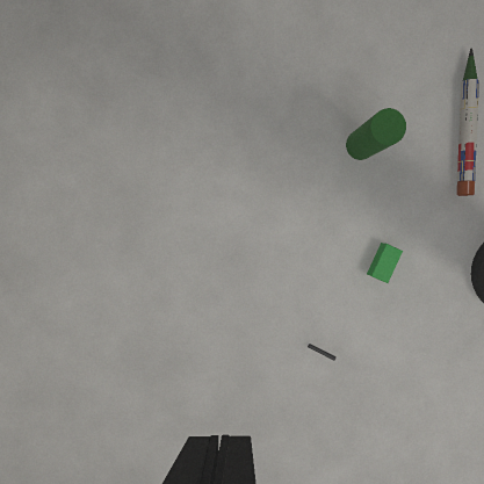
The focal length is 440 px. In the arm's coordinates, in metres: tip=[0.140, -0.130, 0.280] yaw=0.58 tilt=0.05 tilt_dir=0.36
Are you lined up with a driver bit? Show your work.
Driver bit: pixel (322, 352)
Spot straight below the gripper: (229, 294)
Gap right in the picture ≈ 0.095 m
Gap up in the picture ≈ -0.059 m
Picture right, in the arm's axes = (cos(yaw), sin(yaw)) = (cos(0.58), sin(0.58)) = (0.836, 0.548)
Picture up, in the arm's axes = (-sin(yaw), cos(yaw)) = (-0.548, 0.836)
Move = gap right × picture right + gap up × picture up = 0.095 × (0.836, 0.548) + (-0.059) × (-0.548, 0.836) = (0.112, 0.003) m
Target = tip + move = (0.140, -0.130) + (0.112, 0.003) = (0.252, -0.127) m
Distance to move = √(0.112² + 0.003²) = 0.112 m
Lined up (within 0.02 m)? 0.112 ≥ 0.02, so no
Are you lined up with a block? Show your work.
Block: pixel (384, 262)
Spot straight below the gripper: (229, 294)
Gap right in the picture ≈ 0.153 m
Gap up in the picture ≈ 0.035 m
Picture right, in the arm's axes = (cos(yaw), sin(yaw)) = (cos(0.58), sin(0.58)) = (0.836, 0.548)
Picture up, in the arm's axes = (-sin(yaw), cos(yaw)) = (-0.548, 0.836)
Move = gap right × picture right + gap up × picture up = 0.153 × (0.836, 0.548) + 0.035 × (-0.548, 0.836) = (0.109, 0.113) m
Target = tip + move = (0.140, -0.130) + (0.109, 0.113) = (0.249, -0.017) m
Distance to move = √(0.109² + 0.113²) = 0.157 m
Lined up (within 0.02 m)? 0.157 ≥ 0.02, so no
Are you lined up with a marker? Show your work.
Marker: pixel (468, 129)
Spot straight below the gripper: (229, 294)
Gap right in the picture ≈ 0.233 m
Gap up in the picture ≈ 0.166 m
Picture right, in the arm's axes = (cos(yaw), sin(yaw)) = (cos(0.58), sin(0.58)) = (0.836, 0.548)
Picture up, in the arm's axes = (-sin(yaw), cos(yaw)) = (-0.548, 0.836)
Move = gap right × picture right + gap up × picture up = 0.233 × (0.836, 0.548) + 0.166 × (-0.548, 0.836) = (0.104, 0.266) m
Target = tip + move = (0.140, -0.130) + (0.104, 0.266) = (0.244, 0.136) m
Distance to move = √(0.104² + 0.266²) = 0.286 m
Lined up (within 0.02 m)? 0.286 ≥ 0.02, so no
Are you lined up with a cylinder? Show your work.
Cylinder: pixel (376, 134)
Spot straight below the gripper: (229, 294)
Gap right in the picture ≈ 0.121 m
Gap up in the picture ≈ 0.146 m
Picture right, in the arm's axes = (cos(yaw), sin(yaw)) = (cos(0.58), sin(0.58)) = (0.836, 0.548)
Picture up, in the arm's axes = (-sin(yaw), cos(yaw)) = (-0.548, 0.836)
Move = gap right × picture right + gap up × picture up = 0.121 × (0.836, 0.548) + 0.146 × (-0.548, 0.836) = (0.021, 0.188) m
Target = tip + move = (0.140, -0.130) + (0.021, 0.188) = (0.161, 0.058) m
Distance to move = √(0.021² + 0.188²) = 0.189 m
Lined up (within 0.02 m)? 0.189 ≥ 0.02, so no
